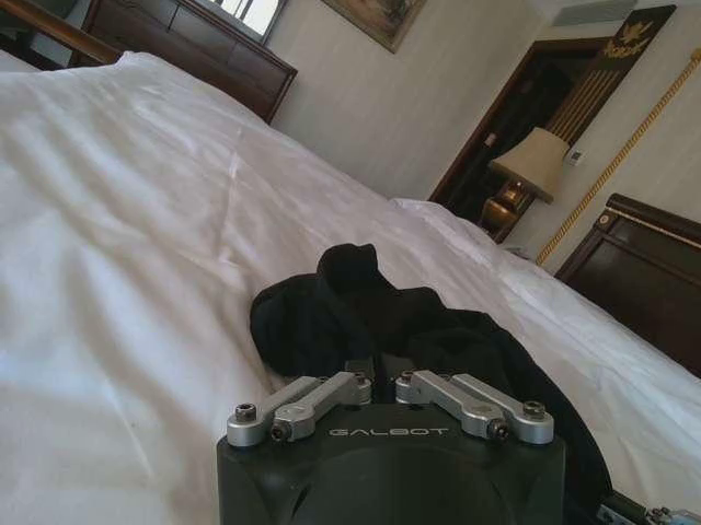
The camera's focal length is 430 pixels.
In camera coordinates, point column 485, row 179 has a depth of 146 inches.
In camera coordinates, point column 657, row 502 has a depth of 18 inches.
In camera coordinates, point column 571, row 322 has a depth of 41 inches.
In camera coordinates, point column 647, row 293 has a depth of 74 inches.
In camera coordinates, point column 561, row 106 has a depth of 113 inches.
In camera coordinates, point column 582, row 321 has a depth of 41 inches.
